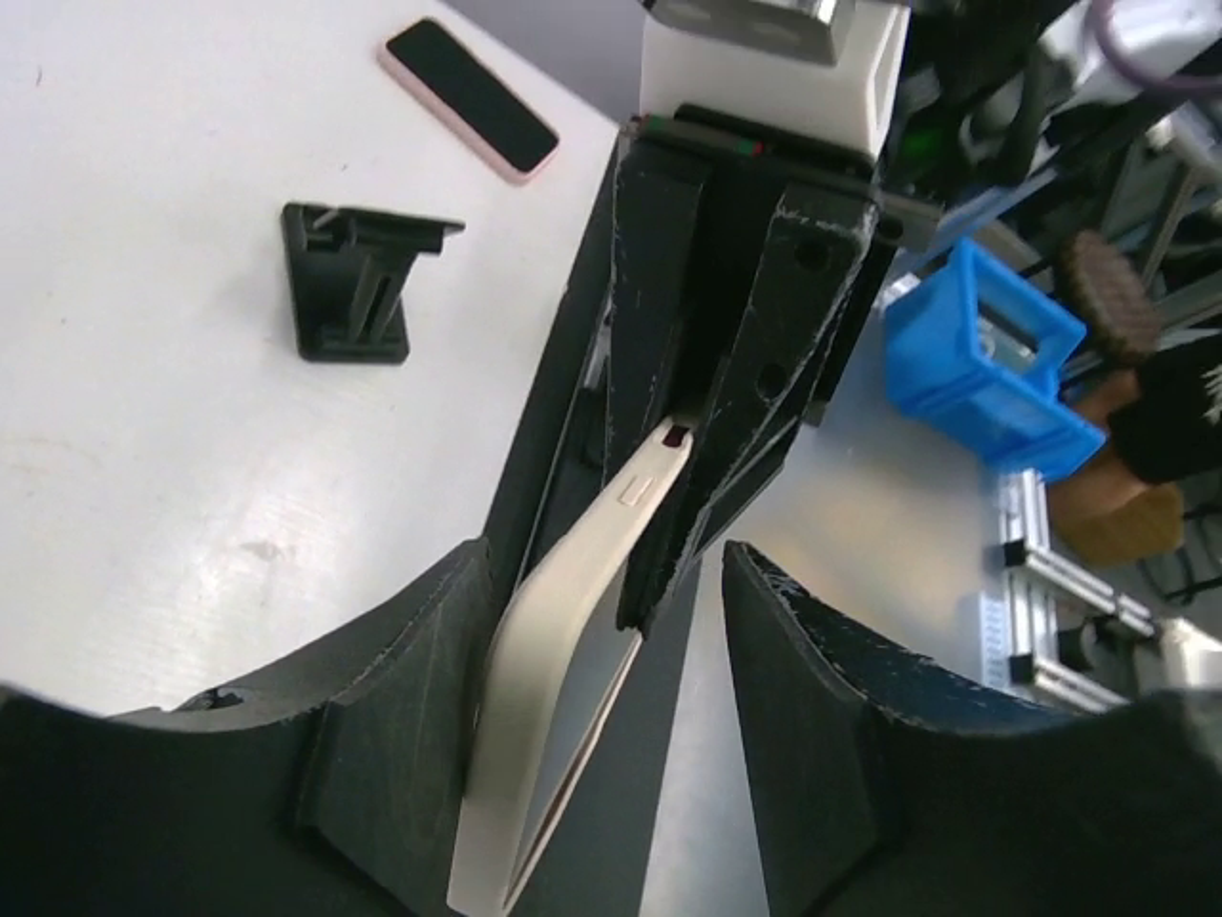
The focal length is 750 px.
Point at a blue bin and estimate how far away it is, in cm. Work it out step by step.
Position in the image: (944, 373)
Edge pixels: (899, 299), (1099, 446)
Apparent span = √((1099 − 899)² + (446 − 299)²) = 248 px
True span ≈ 25.1 cm
Depth = focal length × true span / apparent span = 750 × 25.1 / 248 = 75.9 cm
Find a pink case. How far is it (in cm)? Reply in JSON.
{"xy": [401, 75], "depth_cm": 58.0}
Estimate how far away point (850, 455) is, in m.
0.714
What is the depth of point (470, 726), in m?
0.124
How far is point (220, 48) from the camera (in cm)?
50.9
